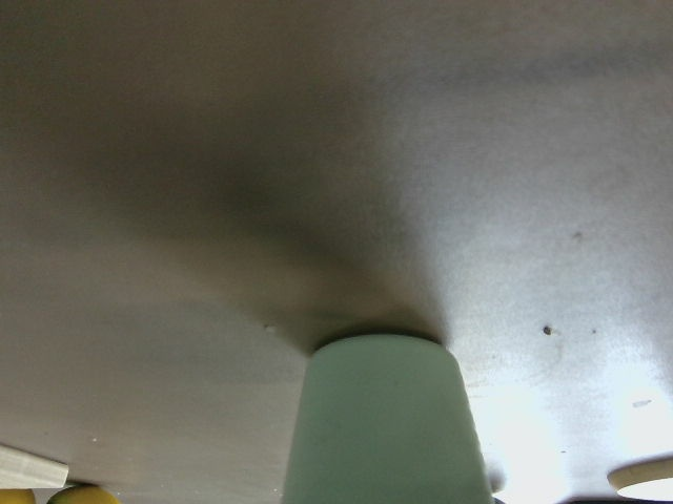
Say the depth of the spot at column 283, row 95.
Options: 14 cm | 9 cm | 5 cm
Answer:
9 cm
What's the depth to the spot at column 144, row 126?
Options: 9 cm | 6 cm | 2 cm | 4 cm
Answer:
9 cm
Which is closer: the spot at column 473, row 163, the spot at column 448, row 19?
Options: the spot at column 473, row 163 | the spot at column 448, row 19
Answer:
the spot at column 448, row 19
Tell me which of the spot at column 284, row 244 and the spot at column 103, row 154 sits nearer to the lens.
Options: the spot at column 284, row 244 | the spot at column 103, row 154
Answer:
the spot at column 103, row 154
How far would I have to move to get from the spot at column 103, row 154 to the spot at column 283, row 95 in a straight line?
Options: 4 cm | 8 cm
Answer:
4 cm
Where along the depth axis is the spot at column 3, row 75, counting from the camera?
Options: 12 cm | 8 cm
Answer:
8 cm
